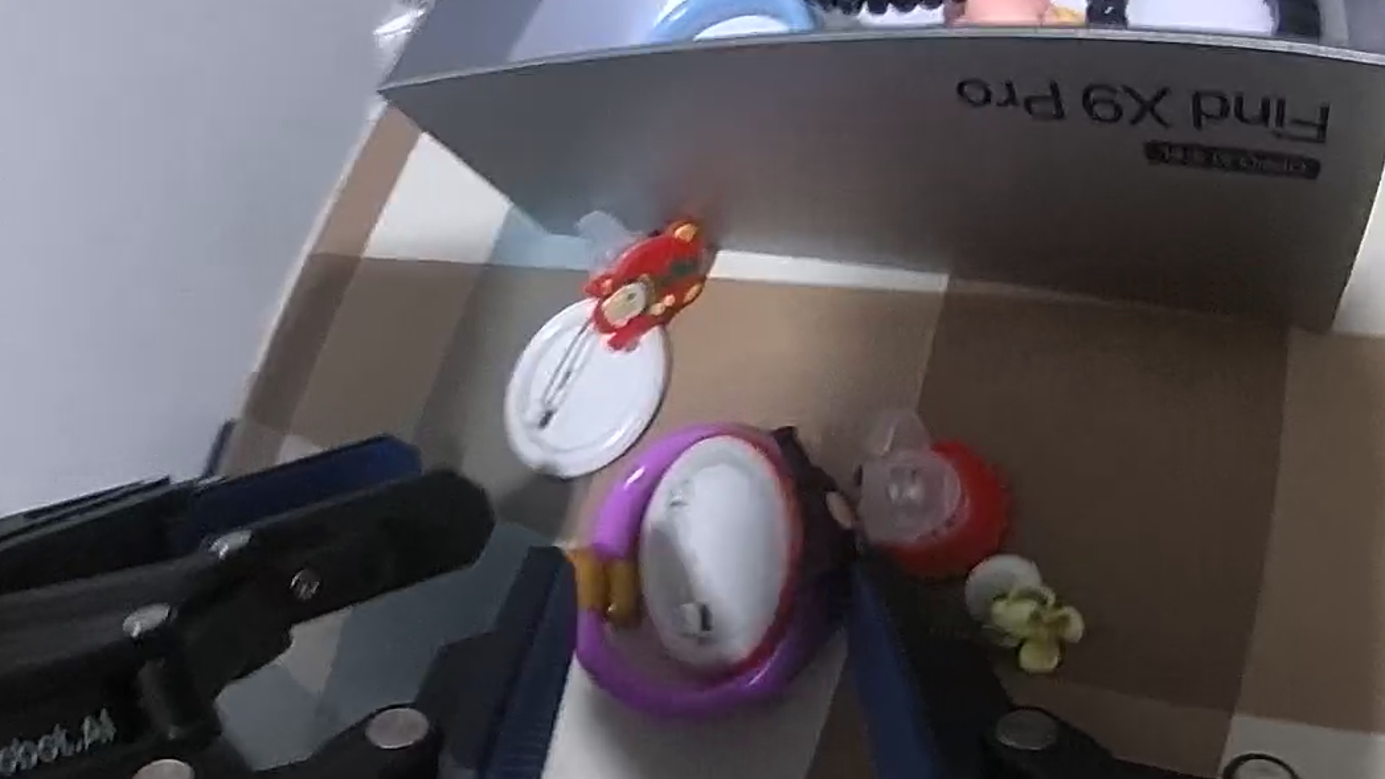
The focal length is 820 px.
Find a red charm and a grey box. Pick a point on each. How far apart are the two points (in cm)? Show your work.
Red charm: pixel (660, 273), depth: about 16.8 cm
Grey box: pixel (1138, 165), depth: about 9.4 cm
Gap in the image plane: about 6.7 cm
Depth gap = 16.8 - 9.4 = 7.4 cm
Distance = sqrt(gap in the image plane^2 + depth gap^2) = sqrt(6.7^2 + 7.4^2) = 10.0 cm
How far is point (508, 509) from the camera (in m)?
0.177
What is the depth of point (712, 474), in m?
0.139
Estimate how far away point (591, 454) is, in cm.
16.9
